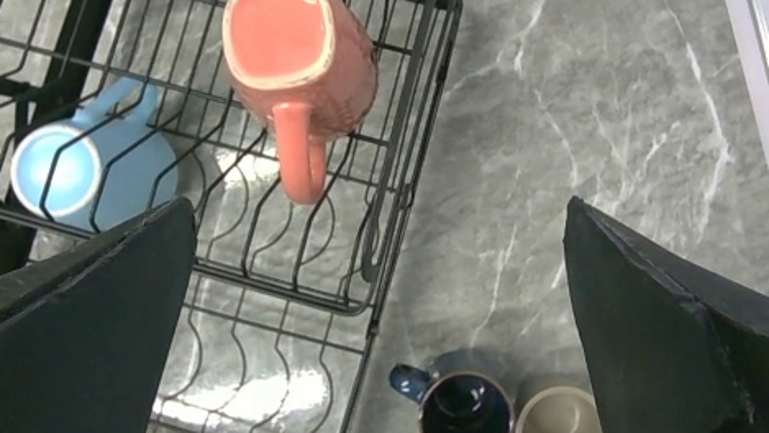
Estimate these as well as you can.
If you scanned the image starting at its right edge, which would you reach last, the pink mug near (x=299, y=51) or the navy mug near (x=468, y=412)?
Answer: the pink mug
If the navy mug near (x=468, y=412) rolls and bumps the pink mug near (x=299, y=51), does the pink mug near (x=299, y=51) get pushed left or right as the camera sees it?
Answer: left
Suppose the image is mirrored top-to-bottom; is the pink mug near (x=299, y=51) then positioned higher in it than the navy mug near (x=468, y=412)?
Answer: no
